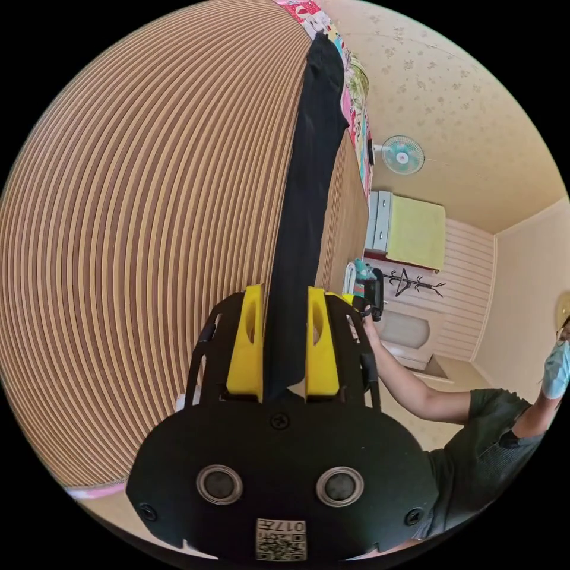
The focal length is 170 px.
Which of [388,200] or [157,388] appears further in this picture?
[388,200]

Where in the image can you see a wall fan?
[402,154]

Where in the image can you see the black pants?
[309, 178]

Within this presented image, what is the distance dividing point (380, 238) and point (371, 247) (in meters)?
0.198

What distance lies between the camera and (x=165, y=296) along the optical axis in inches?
5.82

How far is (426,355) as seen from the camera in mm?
2309

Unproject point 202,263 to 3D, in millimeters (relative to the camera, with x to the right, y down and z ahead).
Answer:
(-98, -31, 176)

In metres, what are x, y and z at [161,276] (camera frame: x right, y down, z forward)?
(-0.127, -0.015, 0.138)

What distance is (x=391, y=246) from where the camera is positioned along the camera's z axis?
7.444 feet

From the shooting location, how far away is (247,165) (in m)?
0.182

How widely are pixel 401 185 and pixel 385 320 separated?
7.400ft

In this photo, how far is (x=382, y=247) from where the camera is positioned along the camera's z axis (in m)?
2.229

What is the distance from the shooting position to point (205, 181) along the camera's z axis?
0.145m

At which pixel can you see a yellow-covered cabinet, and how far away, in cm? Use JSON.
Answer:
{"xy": [415, 234], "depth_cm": 205.3}

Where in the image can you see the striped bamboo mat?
(148,208)

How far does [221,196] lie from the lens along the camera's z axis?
0.167m

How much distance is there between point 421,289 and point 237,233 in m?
3.165

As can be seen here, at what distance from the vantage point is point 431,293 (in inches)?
87.81

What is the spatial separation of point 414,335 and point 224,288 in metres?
3.359
